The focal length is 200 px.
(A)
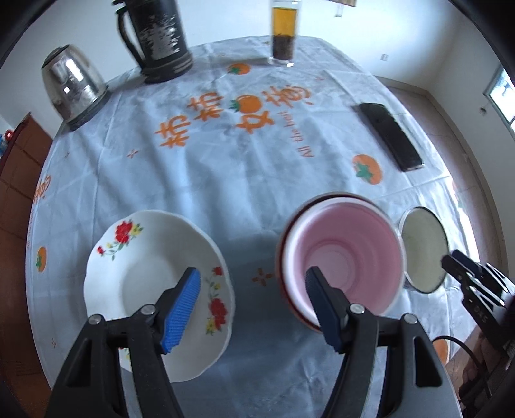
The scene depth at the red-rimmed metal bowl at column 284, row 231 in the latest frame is 16cm.
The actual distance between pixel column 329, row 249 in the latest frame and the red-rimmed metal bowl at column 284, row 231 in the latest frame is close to 7cm.
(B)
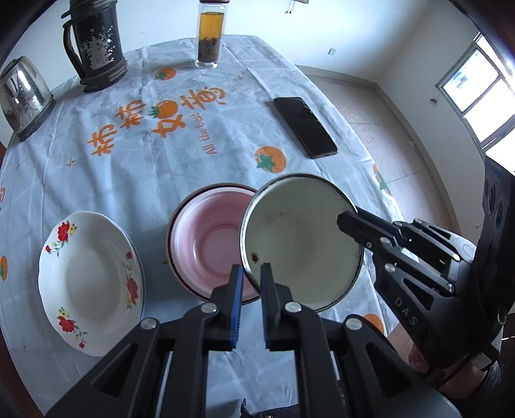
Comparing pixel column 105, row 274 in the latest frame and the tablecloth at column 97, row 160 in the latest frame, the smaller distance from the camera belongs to pixel column 105, row 274 in the latest frame.
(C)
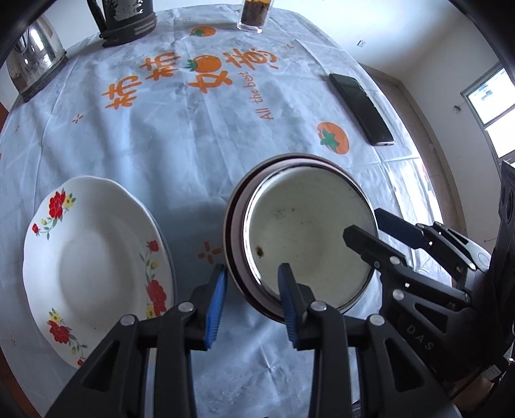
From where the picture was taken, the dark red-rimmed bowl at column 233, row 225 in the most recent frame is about 12cm away.
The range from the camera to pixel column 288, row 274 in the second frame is 17cm.
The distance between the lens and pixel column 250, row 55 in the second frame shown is 42cm.
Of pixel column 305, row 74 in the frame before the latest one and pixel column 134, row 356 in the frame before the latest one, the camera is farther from pixel column 305, row 74 in the frame before the latest one.
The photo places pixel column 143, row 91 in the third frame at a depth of 20cm.
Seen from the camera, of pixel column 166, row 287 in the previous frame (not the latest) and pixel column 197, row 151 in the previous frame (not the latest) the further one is pixel column 197, row 151 in the previous frame (not the latest).
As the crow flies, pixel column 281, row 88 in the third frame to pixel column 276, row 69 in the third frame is 6cm.
